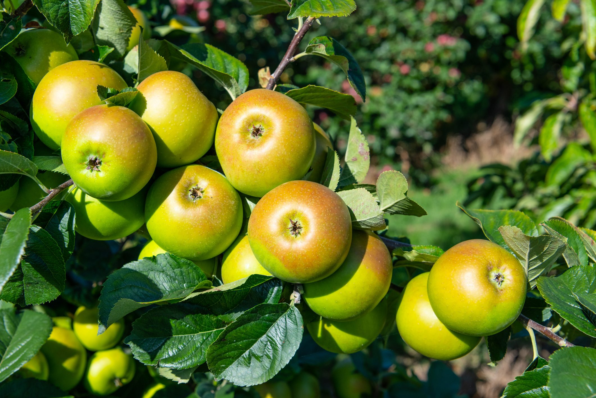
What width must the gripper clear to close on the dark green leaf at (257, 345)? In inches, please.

1.8in.

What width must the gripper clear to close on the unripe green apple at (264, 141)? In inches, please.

2.7in.

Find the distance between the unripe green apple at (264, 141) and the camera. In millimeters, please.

418mm.

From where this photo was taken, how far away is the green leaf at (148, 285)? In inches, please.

16.7in.

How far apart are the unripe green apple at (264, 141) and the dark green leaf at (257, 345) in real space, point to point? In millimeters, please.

137mm.

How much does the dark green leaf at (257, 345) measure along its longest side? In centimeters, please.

7.0cm.

